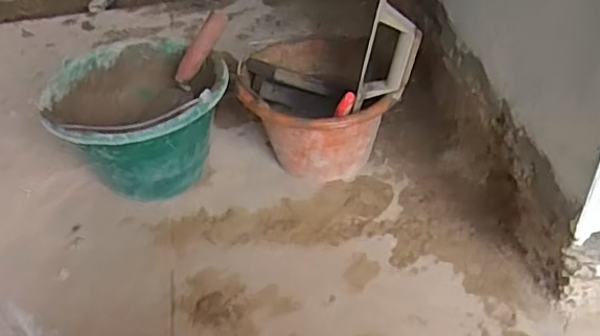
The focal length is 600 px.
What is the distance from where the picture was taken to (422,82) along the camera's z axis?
1.119 metres

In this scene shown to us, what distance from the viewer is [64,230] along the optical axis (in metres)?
0.929

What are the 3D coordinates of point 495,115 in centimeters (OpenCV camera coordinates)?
(26.1, -7.0, 79.9)

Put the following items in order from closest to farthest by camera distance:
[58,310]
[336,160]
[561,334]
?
[561,334] → [58,310] → [336,160]

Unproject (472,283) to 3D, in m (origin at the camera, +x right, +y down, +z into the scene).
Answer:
(0.232, 0.155, 0.806)

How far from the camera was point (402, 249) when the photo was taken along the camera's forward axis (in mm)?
851

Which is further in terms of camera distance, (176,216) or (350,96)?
(176,216)

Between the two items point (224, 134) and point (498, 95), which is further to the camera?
point (224, 134)

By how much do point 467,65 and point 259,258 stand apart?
1.327ft

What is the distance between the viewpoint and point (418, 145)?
3.319 feet

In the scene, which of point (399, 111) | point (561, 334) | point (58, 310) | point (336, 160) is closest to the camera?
point (561, 334)

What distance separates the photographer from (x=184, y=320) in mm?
793

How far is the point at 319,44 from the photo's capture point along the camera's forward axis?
99.8 centimetres

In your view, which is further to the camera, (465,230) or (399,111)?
(399,111)

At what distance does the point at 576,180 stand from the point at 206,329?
0.480 meters

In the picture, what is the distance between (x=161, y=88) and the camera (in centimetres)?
107.1

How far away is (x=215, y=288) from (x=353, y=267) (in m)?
0.193

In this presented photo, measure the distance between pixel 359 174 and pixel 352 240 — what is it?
13.9 centimetres

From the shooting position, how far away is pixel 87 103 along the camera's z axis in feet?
3.186

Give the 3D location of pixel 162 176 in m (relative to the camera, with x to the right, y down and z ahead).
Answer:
(-0.207, 0.013, 0.905)

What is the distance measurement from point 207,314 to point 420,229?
0.327 meters

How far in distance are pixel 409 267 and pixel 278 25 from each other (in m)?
0.723

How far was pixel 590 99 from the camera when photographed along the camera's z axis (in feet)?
1.894
